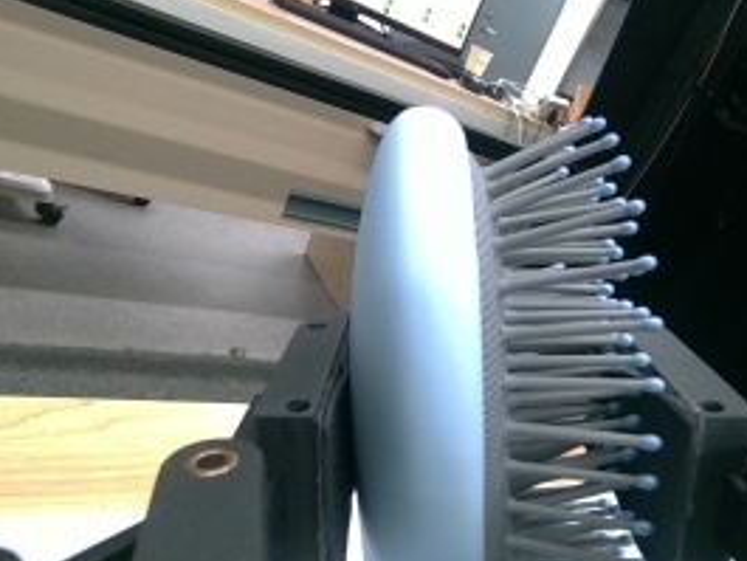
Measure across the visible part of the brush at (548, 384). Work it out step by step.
Real span ≈ 4.4 cm
Opposite edges: (353, 384), (663, 384)
Apparent span = 663 - 353 = 310 px
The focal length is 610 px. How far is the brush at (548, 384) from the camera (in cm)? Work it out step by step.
Distance from the camera = focal length * real span / apparent span = 610 * 4.4 / 310 = 8.7 cm
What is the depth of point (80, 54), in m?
1.041
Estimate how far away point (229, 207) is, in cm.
132.6
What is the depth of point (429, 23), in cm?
155.6
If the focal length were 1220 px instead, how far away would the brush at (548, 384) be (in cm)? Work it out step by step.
Distance from the camera = focal length * real span / apparent span = 1220 * 4.4 / 310 = 17.3 cm
